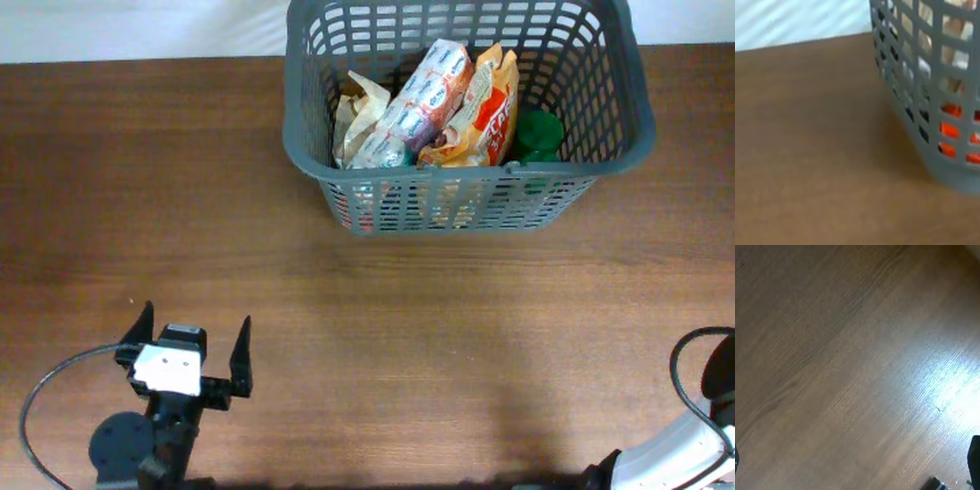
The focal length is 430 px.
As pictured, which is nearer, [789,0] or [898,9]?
[898,9]

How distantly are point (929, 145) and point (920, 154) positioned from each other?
5.3 cm

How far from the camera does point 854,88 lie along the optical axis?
1.784ft

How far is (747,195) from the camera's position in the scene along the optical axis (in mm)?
391

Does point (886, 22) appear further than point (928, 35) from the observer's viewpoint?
Yes

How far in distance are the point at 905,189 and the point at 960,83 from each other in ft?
0.40

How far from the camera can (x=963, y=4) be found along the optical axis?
0.28 metres

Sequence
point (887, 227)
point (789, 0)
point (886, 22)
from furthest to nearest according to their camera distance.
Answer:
point (789, 0)
point (886, 22)
point (887, 227)

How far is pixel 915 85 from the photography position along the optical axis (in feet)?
1.25

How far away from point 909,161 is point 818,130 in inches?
4.23

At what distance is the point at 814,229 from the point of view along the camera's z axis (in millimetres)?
361

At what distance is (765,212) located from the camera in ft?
1.23

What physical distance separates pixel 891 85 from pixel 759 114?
157 millimetres

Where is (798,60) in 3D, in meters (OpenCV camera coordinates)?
(-0.085, -0.088, 0.603)

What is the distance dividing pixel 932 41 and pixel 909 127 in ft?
0.48

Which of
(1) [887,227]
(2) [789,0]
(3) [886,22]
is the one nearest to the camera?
(1) [887,227]

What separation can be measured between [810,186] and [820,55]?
0.26m

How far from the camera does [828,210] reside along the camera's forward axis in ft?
1.24

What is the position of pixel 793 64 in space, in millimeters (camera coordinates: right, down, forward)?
(-91, -81, 592)

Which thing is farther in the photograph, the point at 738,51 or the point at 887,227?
the point at 738,51

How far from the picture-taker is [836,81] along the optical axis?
556mm

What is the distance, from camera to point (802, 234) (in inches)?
14.08

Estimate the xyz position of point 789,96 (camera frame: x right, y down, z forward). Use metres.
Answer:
(-0.086, -0.033, 0.527)
